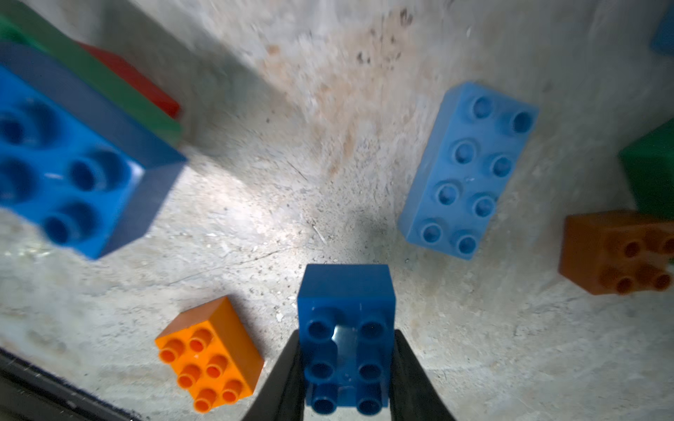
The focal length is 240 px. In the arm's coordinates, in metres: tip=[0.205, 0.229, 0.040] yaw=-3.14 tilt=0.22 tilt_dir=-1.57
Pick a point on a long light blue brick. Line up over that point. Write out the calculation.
Long light blue brick: at (467, 172)
Where the gripper would land: (342, 343)
Error right in the image: about 0.051 m
Error up in the image: about 0.063 m
Image right, in the arm's axes = (cos(yaw), sin(yaw)) = (cos(-3.14), sin(-3.14)) = (-1.000, -0.002)
Image up, in the arm's axes = (-sin(yaw), cos(yaw)) = (0.002, -1.000)
Move = error right * image right + error up * image up = 0.051 * (-1.000, -0.002) + 0.063 * (0.002, -1.000) = (-0.051, -0.063) m
New position = tip + move = (0.205, 0.229) + (-0.051, -0.063) = (0.154, 0.166) m
Length of the move = sqrt((-0.051)^2 + (-0.063)^2) = 0.081 m
Lined up already (within 0.02 m)? 0.081 >= 0.02, so no
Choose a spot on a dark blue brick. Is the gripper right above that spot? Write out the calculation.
Dark blue brick: at (347, 292)
Where the gripper would land: (342, 343)
Error right in the image: about 0.001 m
Error up in the image: about 0.029 m
Image right, in the arm's axes = (cos(yaw), sin(yaw)) = (cos(-3.14), sin(-3.14)) = (-1.000, -0.002)
Image up, in the arm's axes = (-sin(yaw), cos(yaw)) = (0.002, -1.000)
Move = error right * image right + error up * image up = 0.001 * (-1.000, -0.002) + 0.029 * (0.002, -1.000) = (-0.001, -0.029) m
New position = tip + move = (0.205, 0.229) + (-0.001, -0.029) = (0.204, 0.200) m
Length of the move = sqrt((-0.001)^2 + (-0.029)^2) = 0.029 m
Lined up (within 0.02 m)? 0.029 >= 0.02, so no
